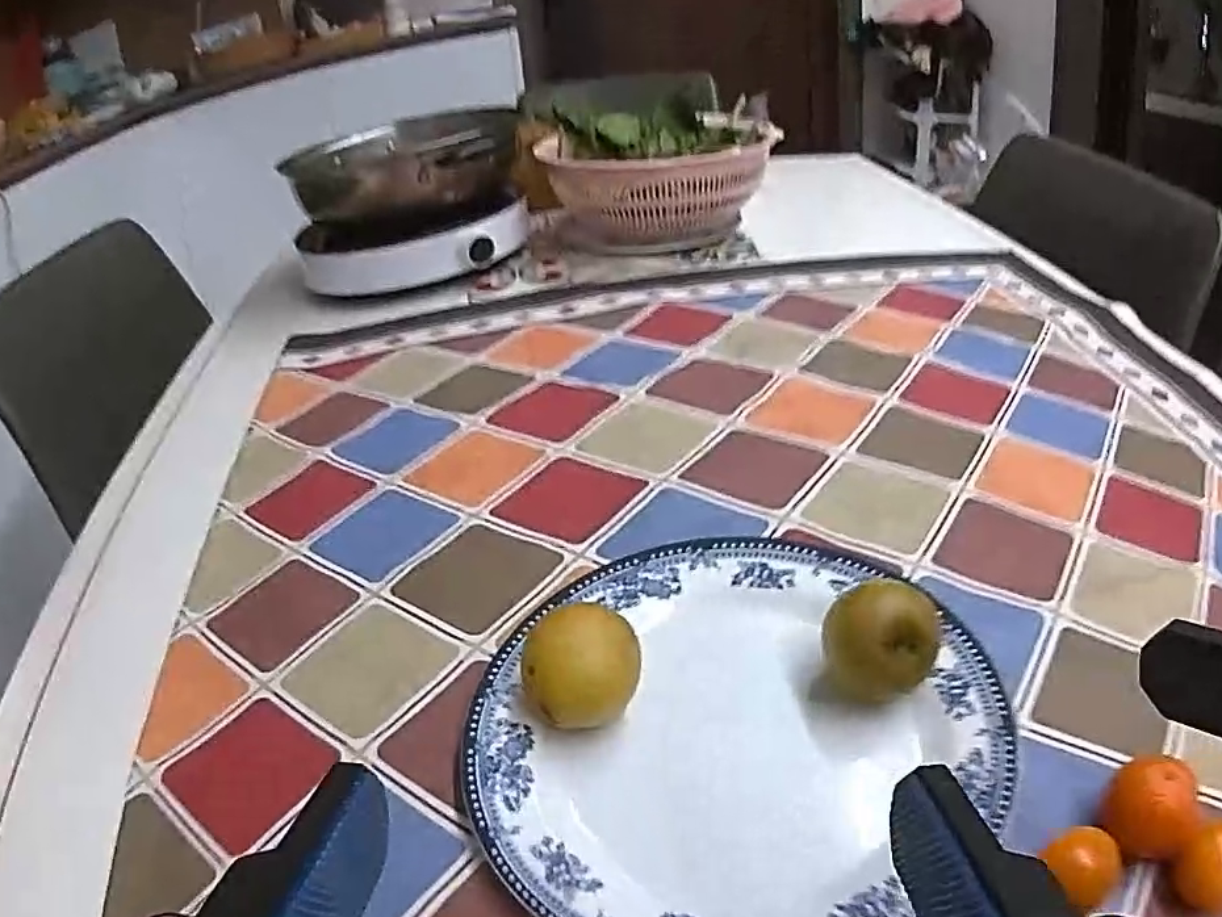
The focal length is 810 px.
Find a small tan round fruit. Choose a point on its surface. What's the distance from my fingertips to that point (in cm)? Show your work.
Where the fingertips would meet: at (638, 776), depth ≈ 13.1 cm
Small tan round fruit: at (578, 653), depth ≈ 29.9 cm
Forward = object depth − fingertip depth = 29.9 − 13.1 = 16.8 cm
Right of the fingertips ≈ -2.2 cm
Down from the fingertips ≈ -0.2 cm
Total distance = √(forward² + right² + down²) = √(16.8² + (-2.2)² + (-0.2)²) = 16.9 cm
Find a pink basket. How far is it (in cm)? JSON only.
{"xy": [636, 201], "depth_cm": 69.6}
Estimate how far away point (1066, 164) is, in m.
0.740
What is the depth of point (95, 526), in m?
0.476
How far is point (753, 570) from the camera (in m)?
0.375
